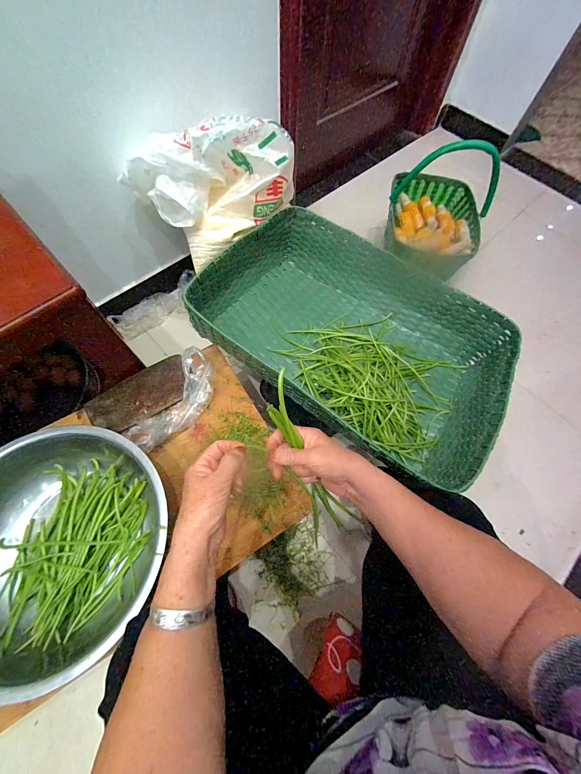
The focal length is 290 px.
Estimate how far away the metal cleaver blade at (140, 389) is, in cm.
59.0
